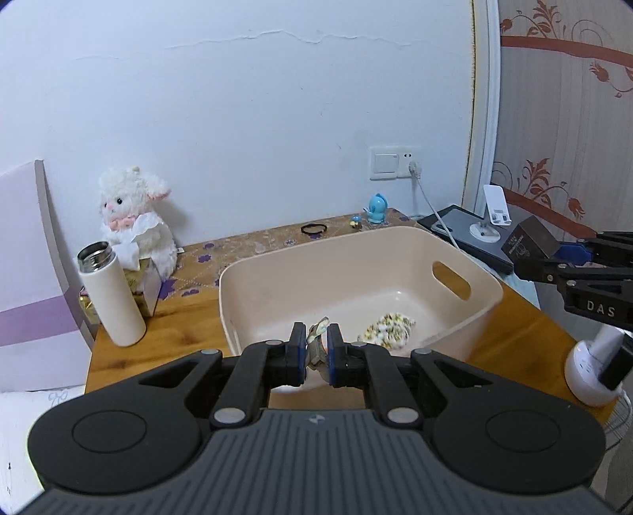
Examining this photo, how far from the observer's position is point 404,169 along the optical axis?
2.513 ft

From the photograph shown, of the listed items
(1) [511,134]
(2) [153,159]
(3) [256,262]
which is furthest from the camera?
(1) [511,134]

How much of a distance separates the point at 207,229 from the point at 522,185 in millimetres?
901

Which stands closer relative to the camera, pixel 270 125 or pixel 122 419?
pixel 122 419

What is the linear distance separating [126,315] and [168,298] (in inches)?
4.57

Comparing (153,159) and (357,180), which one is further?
(357,180)

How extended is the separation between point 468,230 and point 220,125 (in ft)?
2.252

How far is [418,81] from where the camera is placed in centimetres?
65.4

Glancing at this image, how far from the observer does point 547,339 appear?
0.350m

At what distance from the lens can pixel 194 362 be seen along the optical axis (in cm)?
8.6

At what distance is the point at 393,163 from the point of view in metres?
0.743

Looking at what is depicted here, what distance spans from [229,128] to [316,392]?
21.20 inches

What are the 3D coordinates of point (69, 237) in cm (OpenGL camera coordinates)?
(-56.6, 4.8, -49.5)

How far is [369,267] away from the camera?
1.410ft

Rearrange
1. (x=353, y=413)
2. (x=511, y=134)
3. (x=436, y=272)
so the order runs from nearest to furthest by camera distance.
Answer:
1. (x=353, y=413)
2. (x=436, y=272)
3. (x=511, y=134)

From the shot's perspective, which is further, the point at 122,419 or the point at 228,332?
the point at 228,332

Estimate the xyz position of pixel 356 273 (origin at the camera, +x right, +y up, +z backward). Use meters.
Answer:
(0.057, -0.021, -0.425)

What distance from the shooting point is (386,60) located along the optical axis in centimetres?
59.6

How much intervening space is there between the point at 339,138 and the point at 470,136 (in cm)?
47.8

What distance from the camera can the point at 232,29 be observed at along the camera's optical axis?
1.461 feet

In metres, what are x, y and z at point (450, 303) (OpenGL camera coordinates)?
(0.186, -0.063, -0.380)

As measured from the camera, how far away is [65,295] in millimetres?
458

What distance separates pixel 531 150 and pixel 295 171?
69.6 cm
